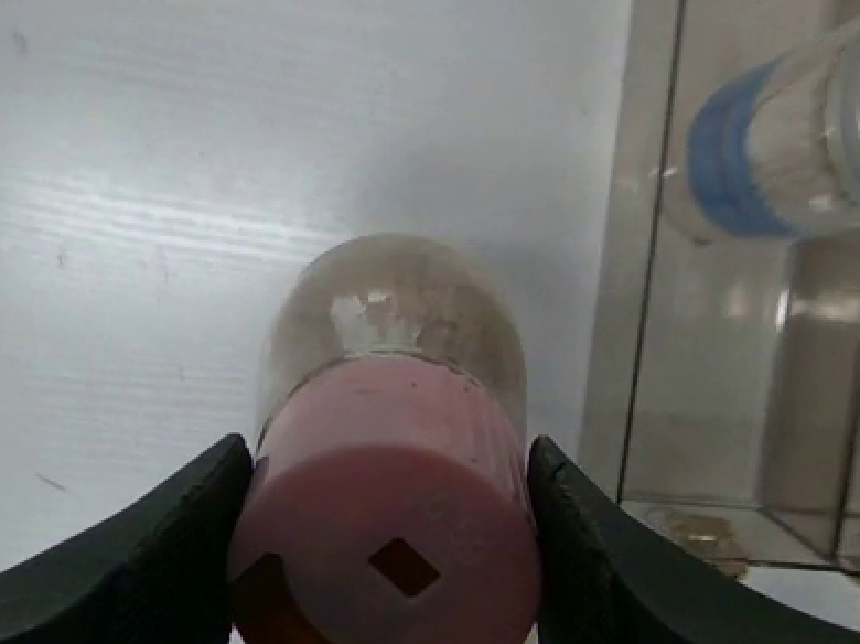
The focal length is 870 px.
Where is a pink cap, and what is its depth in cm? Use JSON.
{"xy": [384, 552], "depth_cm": 12.2}
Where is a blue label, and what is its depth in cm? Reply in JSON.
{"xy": [726, 192], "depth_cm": 26.7}
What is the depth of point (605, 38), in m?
0.333
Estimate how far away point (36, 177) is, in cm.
32.9
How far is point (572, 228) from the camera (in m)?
0.342
